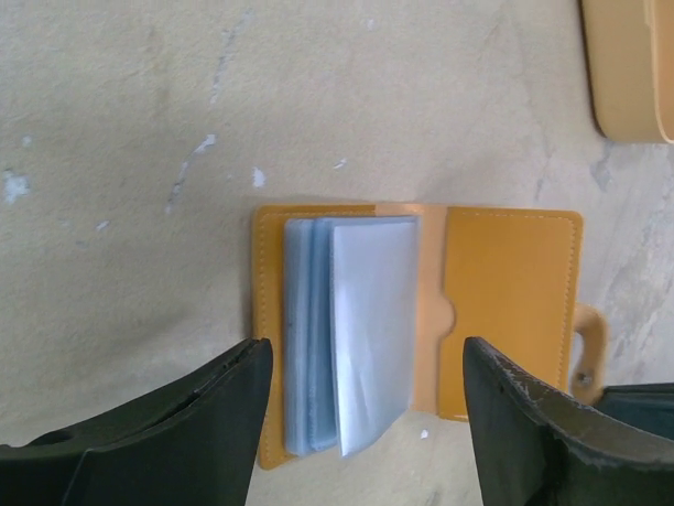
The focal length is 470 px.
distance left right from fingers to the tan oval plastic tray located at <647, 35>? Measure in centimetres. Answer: It's 15.5 centimetres right.
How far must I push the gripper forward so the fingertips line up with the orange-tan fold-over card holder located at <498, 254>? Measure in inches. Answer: It's 2.5 inches.
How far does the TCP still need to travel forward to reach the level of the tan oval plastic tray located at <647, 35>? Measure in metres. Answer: About 0.198 metres along the axis.
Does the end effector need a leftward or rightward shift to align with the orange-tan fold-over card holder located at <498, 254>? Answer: I'm going with right.
